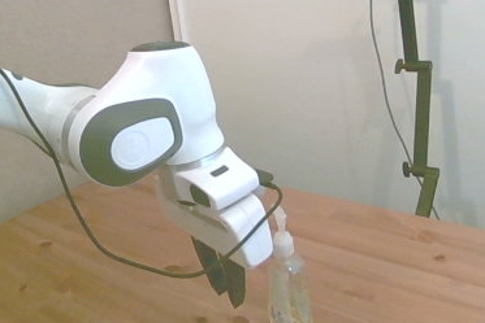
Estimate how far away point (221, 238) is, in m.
0.585
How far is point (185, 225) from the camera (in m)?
0.659
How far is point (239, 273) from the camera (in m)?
0.625
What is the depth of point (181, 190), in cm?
57.3
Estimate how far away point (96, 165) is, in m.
0.494
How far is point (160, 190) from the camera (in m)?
0.685
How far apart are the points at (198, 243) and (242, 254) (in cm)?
12.3
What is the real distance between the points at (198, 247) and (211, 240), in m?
0.068
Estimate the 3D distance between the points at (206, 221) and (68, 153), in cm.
18.3
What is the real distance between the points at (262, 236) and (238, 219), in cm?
3.6
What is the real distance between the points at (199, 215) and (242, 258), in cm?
8.1
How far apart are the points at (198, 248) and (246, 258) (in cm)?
13.7
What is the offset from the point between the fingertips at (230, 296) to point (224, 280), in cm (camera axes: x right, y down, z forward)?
-0.8, -1.4, 1.8
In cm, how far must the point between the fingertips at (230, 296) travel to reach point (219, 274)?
3.2
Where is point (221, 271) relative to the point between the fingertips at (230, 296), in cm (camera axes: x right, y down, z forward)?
-1.2, -2.8, 1.3
